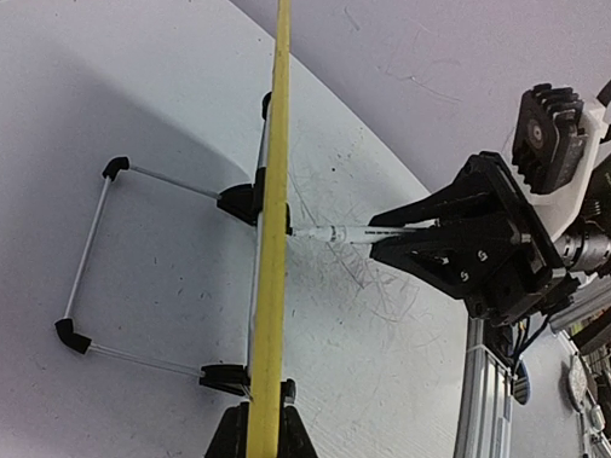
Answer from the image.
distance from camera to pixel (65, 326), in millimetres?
220 millimetres
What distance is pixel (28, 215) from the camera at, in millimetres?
240 millimetres
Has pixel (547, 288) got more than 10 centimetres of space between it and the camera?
yes
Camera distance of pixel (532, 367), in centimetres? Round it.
63 centimetres
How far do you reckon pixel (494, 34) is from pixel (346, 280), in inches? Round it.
19 inches
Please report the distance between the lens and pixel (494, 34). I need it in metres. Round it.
0.57 metres
